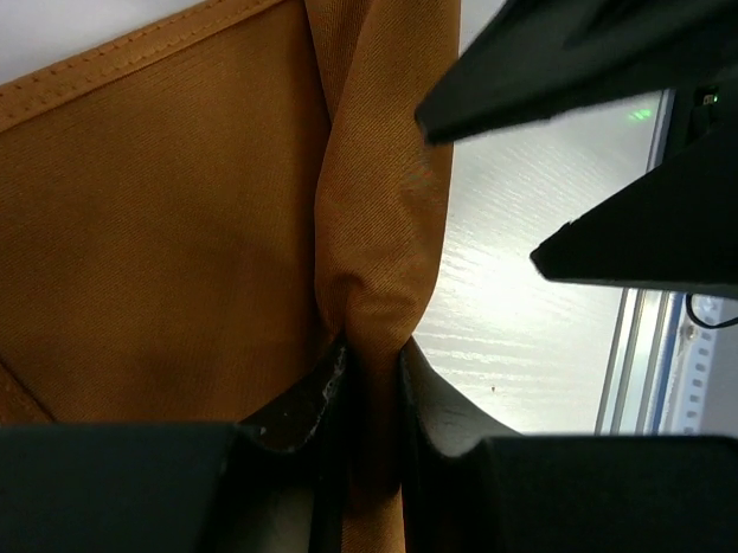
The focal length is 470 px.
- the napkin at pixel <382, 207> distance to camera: 12 cm
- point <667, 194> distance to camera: 13 cm
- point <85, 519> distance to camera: 3 cm
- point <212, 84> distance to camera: 12 cm
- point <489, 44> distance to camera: 9 cm
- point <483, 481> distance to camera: 4 cm
